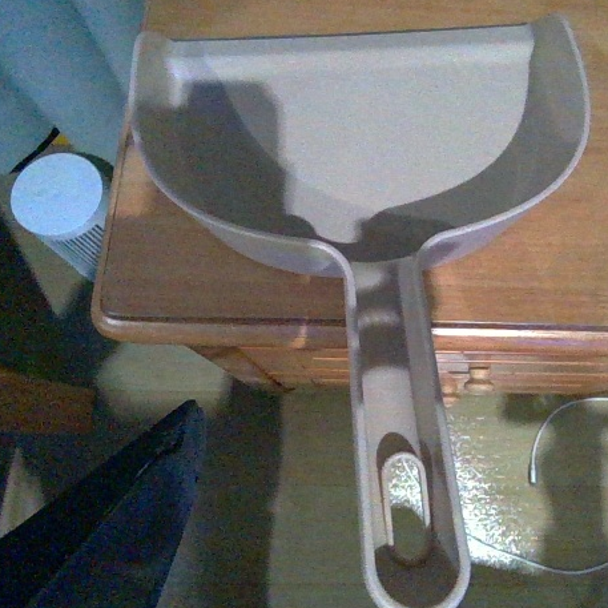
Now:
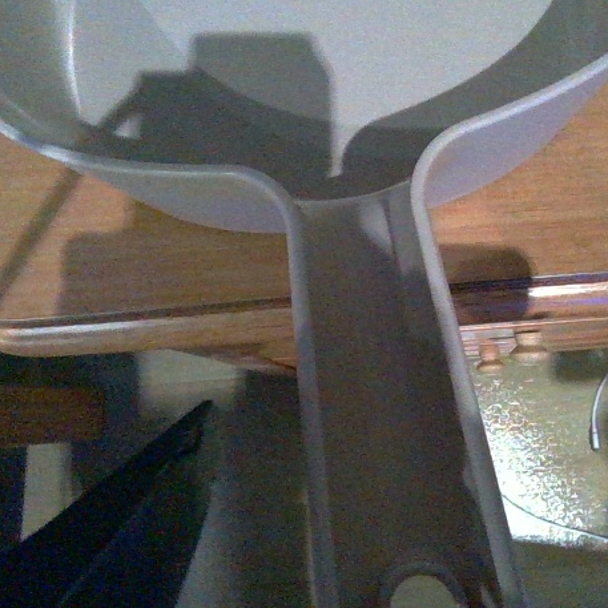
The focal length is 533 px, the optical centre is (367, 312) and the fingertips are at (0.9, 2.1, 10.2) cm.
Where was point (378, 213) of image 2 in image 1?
[392, 276]
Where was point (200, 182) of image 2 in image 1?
[286, 245]
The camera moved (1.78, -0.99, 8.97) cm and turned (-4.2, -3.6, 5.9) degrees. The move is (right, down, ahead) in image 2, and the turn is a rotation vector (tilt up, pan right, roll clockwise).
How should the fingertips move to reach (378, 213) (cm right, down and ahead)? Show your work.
Match in image 1: (392, 276)
Lens distortion: small
Corrected for the turn = (392, 276) rotated by (4.2, 3.6, -5.9) degrees = (420, 232)
Parallax in x = 420 - 378 = 42 px
Pixels from centre = 420 - 367 = 53 px
Depth = (focal length * move right - pixels from centre * move ahead) / parallax = (533 * 1.78 - 53 * 8.97) / 42 = (948.74 - 475.41) / 42 = 473.33 / 42 = 11.3 cm
Right of the camera = (x - centre x) * depth / focal length = (378 - 367) * 11.3 / 533 = 0.2 cm
Down from the camera = (y - centre y) * depth / focal length = (213 - 312) * 11.3 / 533 = -2.1 cm
Offset = (right, down, depth) - fingertips = (0.2, -2.1, 11.3) - (0.9, 2.1, 10.2) = (-0.7, -4.2, 1.1) cm
Would the fingertips close on that exact spot? no
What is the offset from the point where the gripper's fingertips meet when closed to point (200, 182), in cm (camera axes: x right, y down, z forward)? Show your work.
Match in image 1: (286, 245)
Lens distortion: small
Corrected for the turn = (286, 245) rotated by (4.2, 3.6, -5.9) degrees = (311, 213)
Parallax in x = 311 - 200 = 111 px
Pixels from centre = 311 - 367 = -56 px
Depth = (focal length * move right - pixels from centre * move ahead) / parallax = (533 * 1.78 - (-56) * 8.97) / 111 = (948.74 - (-502.32)) / 111 = 1451.06 / 111 = 13.1 cm
Right of the camera = (x - centre x) * depth / focal length = (200 - 367) * 13.1 / 533 = -4.1 cm
Down from the camera = (y - centre y) * depth / focal length = (182 - 312) * 13.1 / 533 = -3.2 cm
Offset = (right, down, depth) - fingertips = (-4.1, -3.2, 13.1) - (0.9, 2.1, 10.2) = (-5.0, -5.3, 2.9) cm
Would the fingertips close on that exact spot? no
